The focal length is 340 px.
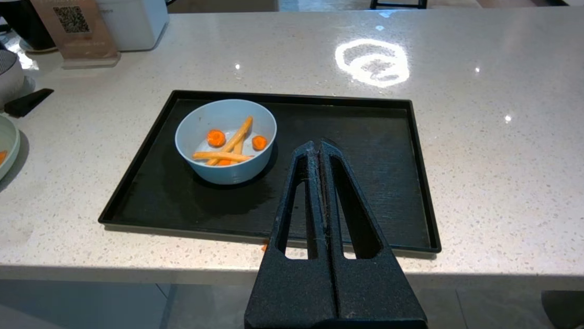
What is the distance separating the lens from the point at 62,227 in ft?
1.239

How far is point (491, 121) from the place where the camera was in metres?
0.499

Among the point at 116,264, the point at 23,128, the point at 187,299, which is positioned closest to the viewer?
the point at 116,264

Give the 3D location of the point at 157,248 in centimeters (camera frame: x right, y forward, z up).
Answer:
(-14.4, 35.9, -9.0)

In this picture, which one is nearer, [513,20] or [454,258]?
[454,258]

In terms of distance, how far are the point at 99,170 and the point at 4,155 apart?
0.135 meters

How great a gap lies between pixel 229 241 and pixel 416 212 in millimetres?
209

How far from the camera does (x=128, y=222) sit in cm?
36.4

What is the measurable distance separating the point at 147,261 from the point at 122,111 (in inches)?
10.75

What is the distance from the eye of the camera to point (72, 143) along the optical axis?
0.472m

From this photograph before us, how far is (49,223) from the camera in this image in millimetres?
382

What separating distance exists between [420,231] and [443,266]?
41mm

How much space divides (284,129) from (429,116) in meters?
0.219

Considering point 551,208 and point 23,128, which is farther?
point 23,128

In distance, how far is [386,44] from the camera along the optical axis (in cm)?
65.5

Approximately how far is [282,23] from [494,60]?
16.31 inches

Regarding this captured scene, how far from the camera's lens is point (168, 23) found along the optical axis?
72.5 centimetres

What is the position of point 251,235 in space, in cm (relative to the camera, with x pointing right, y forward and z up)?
(-4.2, 35.4, -7.4)

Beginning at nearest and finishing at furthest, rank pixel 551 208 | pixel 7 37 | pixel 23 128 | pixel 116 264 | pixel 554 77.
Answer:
pixel 116 264 → pixel 551 208 → pixel 23 128 → pixel 554 77 → pixel 7 37

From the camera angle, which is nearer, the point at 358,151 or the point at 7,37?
the point at 358,151

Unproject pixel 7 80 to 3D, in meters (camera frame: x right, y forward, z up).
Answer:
(-0.421, 0.496, 0.125)

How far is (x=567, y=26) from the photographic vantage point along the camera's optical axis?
0.694 m

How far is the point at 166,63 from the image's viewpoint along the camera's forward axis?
2.012 ft
